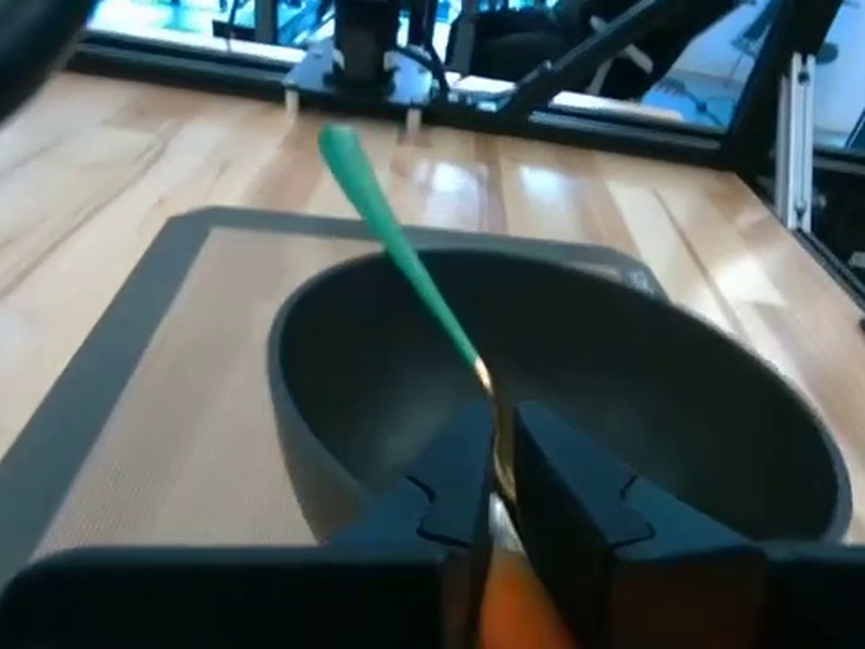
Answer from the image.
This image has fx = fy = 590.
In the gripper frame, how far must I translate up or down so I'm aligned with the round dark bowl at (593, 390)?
down 3.7cm
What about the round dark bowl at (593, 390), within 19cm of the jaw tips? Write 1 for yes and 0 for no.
1
